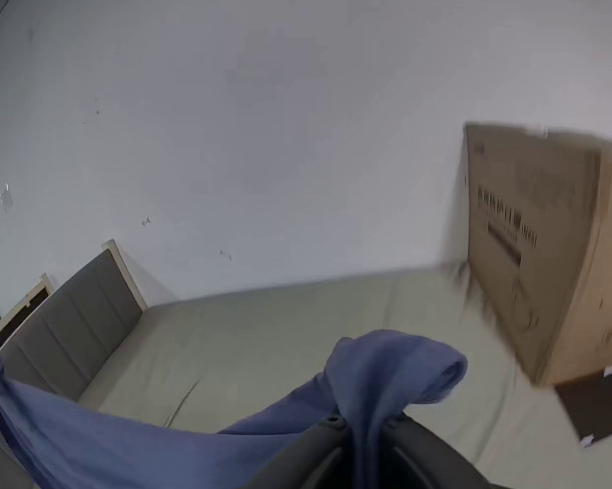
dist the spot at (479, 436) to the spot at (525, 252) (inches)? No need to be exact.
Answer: Measured point to point, the spot at (479, 436) and the spot at (525, 252) are 16 in apart.
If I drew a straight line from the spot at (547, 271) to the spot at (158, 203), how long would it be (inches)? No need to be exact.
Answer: distance from the spot at (547, 271) to the spot at (158, 203) is roughly 51 in
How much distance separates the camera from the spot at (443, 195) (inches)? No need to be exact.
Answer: Seen from the camera, the spot at (443, 195) lies at a depth of 35 in.
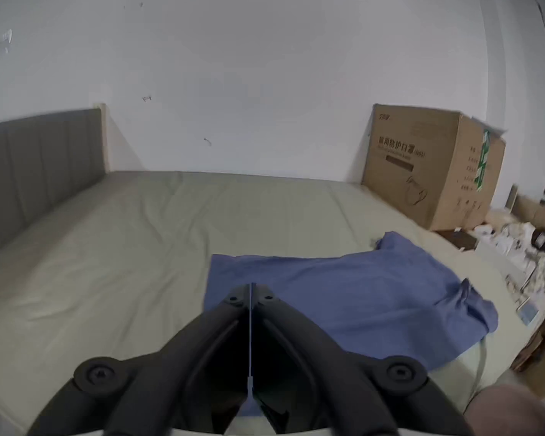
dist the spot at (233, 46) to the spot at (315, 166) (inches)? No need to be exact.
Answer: Measured point to point, the spot at (233, 46) and the spot at (315, 166) are 31 in apart.
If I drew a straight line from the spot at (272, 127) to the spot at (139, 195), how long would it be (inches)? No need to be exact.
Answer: distance from the spot at (272, 127) to the spot at (139, 195) is roughly 29 in
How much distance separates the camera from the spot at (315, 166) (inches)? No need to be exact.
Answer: Seen from the camera, the spot at (315, 166) lies at a depth of 48 in.
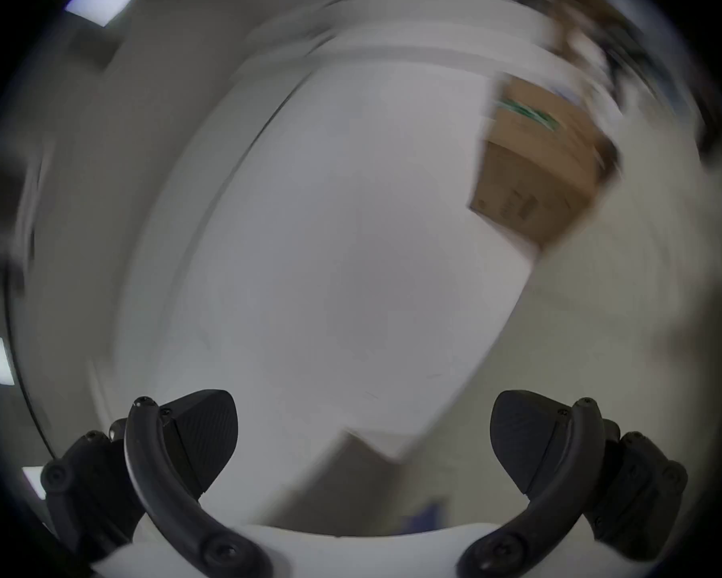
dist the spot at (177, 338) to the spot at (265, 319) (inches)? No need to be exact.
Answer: Measured point to point, the spot at (177, 338) and the spot at (265, 319) are 51 in apart.
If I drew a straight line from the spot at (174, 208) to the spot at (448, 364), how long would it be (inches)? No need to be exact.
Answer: distance from the spot at (174, 208) to the spot at (448, 364) is roughly 101 in
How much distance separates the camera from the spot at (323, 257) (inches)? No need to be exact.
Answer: Seen from the camera, the spot at (323, 257) lies at a depth of 57 in.
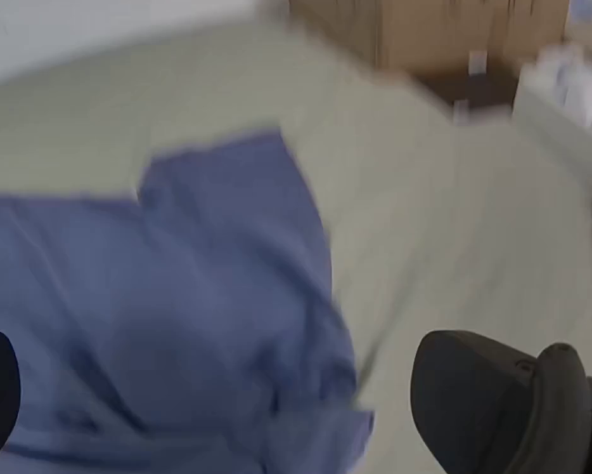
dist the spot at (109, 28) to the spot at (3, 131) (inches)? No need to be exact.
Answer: Measured point to point, the spot at (109, 28) and the spot at (3, 131) are 20 in apart.
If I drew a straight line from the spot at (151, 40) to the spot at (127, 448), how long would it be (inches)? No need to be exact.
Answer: distance from the spot at (151, 40) to the spot at (127, 448) is roughly 41 in
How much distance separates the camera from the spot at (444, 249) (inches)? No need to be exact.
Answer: Seen from the camera, the spot at (444, 249) lies at a depth of 14 in.
